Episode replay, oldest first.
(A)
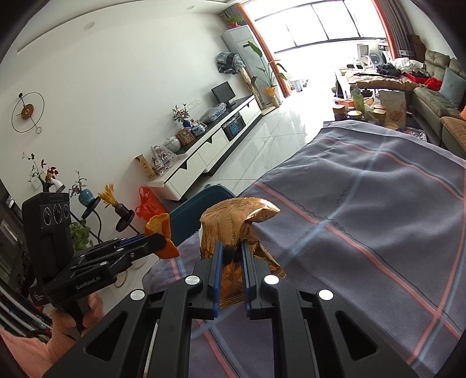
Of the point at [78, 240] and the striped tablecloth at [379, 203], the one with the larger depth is the point at [78, 240].
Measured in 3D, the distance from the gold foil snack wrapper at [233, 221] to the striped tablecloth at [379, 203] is 15.3cm.
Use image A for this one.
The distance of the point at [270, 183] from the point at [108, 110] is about 189.7cm.
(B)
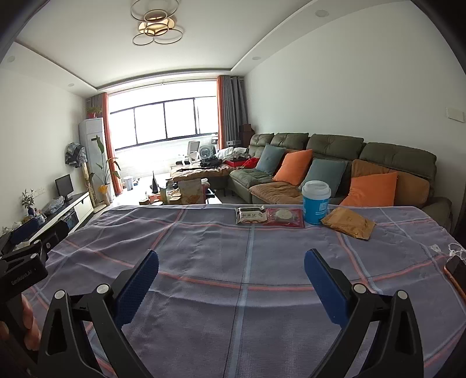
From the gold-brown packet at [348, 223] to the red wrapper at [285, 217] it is 13.3cm.
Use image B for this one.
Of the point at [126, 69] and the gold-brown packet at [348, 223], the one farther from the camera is the point at [126, 69].
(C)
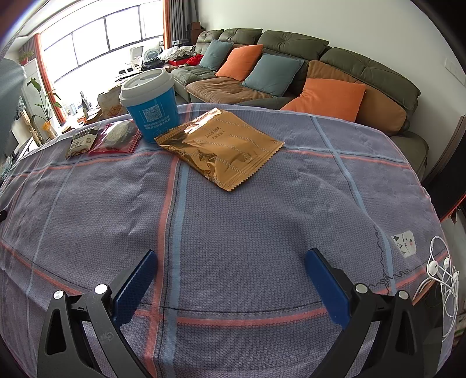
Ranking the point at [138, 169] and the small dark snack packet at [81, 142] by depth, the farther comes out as the small dark snack packet at [81, 142].
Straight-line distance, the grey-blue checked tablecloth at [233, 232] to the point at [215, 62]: 198.3cm.
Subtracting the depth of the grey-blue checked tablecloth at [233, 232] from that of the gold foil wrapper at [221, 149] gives 3.7cm.
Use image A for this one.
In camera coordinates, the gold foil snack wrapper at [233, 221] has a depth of 13.0cm.
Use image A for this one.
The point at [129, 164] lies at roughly 157.9cm from the camera.
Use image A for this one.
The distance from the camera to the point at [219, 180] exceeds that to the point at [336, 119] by 105.1cm.
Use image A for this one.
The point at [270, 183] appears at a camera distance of 24.0cm.
